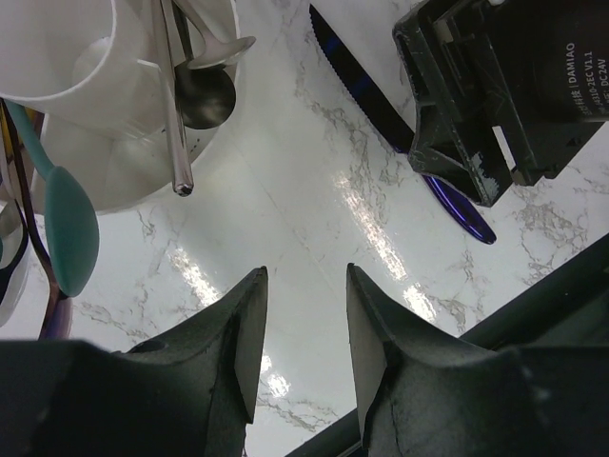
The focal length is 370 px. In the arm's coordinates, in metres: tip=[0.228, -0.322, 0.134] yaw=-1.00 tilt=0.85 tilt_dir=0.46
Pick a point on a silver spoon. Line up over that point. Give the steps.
Silver spoon: pixel (219, 52)
Going straight down, the gripper lands at: (288, 250)
Offset right in the image ≈ -0.034 m
Offset up in the image ≈ 0.093 m
Image right, in the arm's axes = (cos(yaw), sin(yaw)) = (cos(-1.00), sin(-1.00)) = (0.540, -0.841)
Image up, in the arm's axes = (-sin(yaw), cos(yaw)) = (0.841, 0.540)
Move = offset right * image right + offset up * image up = -0.034 * (0.540, -0.841) + 0.093 * (0.841, 0.540) = (0.060, 0.079) m
Target = tip + move = (0.228, -0.322) + (0.060, 0.079) = (0.288, -0.243) m
Length of the move = sqrt(0.060^2 + 0.079^2) = 0.099 m
Lined up to begin with (within 0.02 m)? 0.099 >= 0.02, so no
